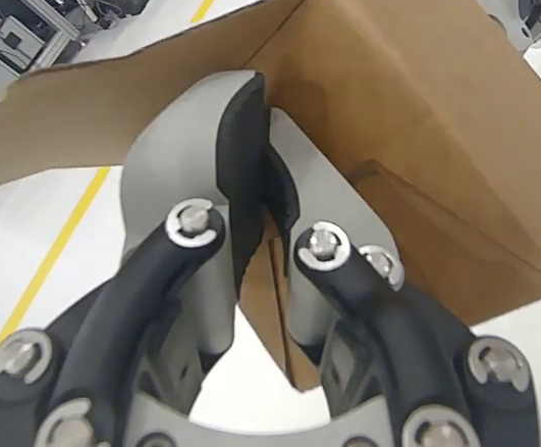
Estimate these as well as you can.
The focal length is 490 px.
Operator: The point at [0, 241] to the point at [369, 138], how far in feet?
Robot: 8.4 ft.
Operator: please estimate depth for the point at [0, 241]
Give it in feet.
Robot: 7.7 ft.
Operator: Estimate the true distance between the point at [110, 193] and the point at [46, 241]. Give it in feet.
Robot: 1.2 ft.
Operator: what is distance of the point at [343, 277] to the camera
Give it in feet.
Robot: 0.3 ft.
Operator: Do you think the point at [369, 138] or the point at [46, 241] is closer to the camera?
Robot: The point at [369, 138].
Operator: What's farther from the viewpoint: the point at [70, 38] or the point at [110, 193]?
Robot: The point at [70, 38].
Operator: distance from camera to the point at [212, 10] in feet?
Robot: 7.5 ft.
